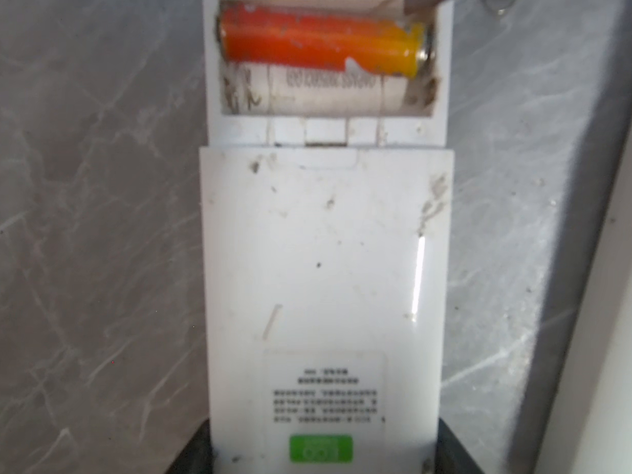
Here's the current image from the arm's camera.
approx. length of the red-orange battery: 45 millimeters.
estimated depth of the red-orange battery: 72 millimeters.
